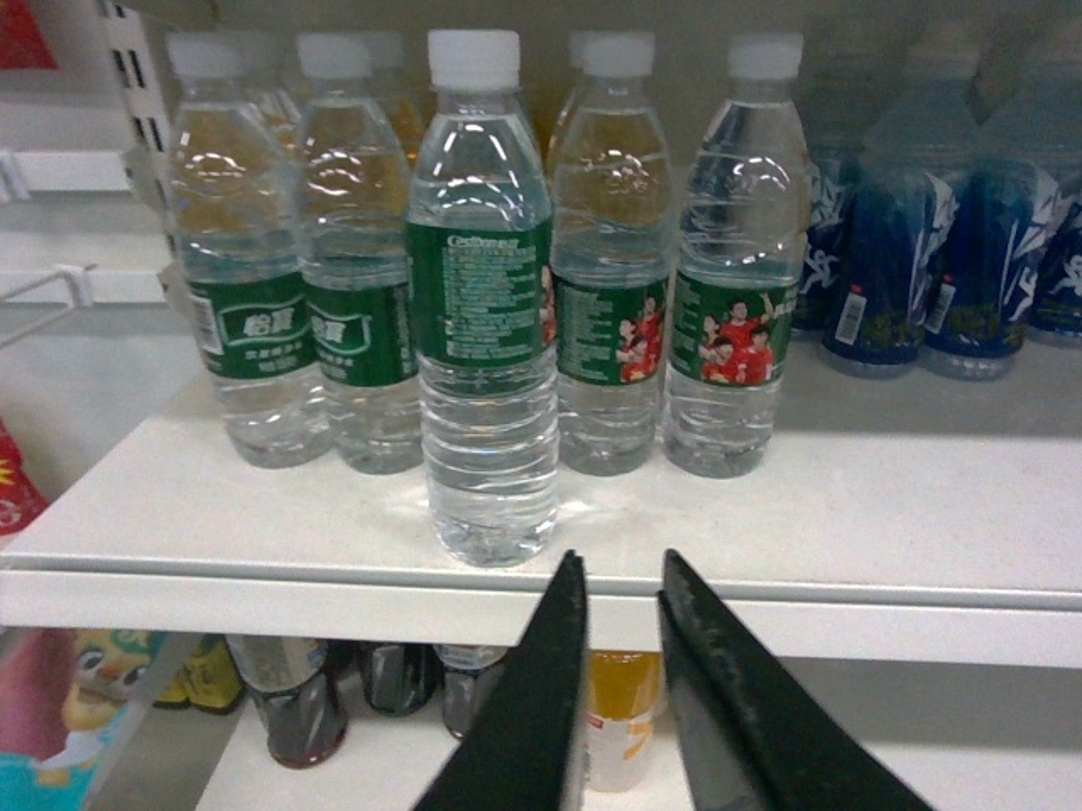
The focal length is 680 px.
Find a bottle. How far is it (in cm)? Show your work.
Location: (479, 215)
Edge pixels: (411, 300), (548, 295)
Size in the image = sqrt((548 - 411)**2 + (300 - 295)**2) = 137 px
Physical size ~ 5.3 cm
Depth = focal length * physical size / size in the image = 680 * 5.3 / 137 = 26.3 cm
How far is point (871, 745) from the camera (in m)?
0.565
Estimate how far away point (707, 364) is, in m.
0.354
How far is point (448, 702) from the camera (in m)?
0.545
